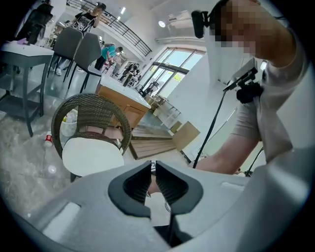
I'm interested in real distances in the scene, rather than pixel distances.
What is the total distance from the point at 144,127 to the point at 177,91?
234.6 cm

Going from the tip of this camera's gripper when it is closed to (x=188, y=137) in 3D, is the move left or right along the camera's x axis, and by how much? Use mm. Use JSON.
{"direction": "right", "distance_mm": 1118}

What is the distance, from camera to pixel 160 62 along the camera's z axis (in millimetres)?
4277

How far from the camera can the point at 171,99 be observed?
3141 mm

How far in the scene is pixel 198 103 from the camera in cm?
249.1

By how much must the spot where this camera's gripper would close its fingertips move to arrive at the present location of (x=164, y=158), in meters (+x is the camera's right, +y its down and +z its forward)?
(0.173, 0.725, 1.494)

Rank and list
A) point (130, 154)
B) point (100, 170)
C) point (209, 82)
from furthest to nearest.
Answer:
point (209, 82), point (130, 154), point (100, 170)

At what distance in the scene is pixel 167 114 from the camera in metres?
2.81

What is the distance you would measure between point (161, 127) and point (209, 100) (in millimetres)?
2004

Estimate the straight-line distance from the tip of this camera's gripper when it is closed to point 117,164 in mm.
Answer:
499

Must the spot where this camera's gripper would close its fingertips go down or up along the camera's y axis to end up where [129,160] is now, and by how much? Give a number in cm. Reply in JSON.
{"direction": "down", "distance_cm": 47.9}

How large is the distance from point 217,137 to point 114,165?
2883 mm

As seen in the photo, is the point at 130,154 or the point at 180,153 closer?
the point at 130,154

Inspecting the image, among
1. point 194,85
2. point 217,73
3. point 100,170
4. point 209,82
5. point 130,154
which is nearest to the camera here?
point 100,170

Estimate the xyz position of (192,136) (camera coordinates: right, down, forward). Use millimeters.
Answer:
(1260, 411, 2402)

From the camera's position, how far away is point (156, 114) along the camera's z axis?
3008mm

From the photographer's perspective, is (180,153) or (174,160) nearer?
(174,160)

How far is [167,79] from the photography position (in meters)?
3.84

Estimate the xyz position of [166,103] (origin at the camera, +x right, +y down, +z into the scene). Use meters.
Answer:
(0.423, -0.882, 2.943)

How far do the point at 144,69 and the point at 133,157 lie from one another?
588.6cm

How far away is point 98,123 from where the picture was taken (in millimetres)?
534

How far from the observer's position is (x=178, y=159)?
1989mm

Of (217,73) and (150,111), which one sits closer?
(217,73)

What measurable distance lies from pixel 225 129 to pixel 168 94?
291.6cm

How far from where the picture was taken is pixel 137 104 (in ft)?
2.59

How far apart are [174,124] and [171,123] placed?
0.12m

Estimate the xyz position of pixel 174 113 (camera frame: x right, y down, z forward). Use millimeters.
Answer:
(614, -391, 2513)
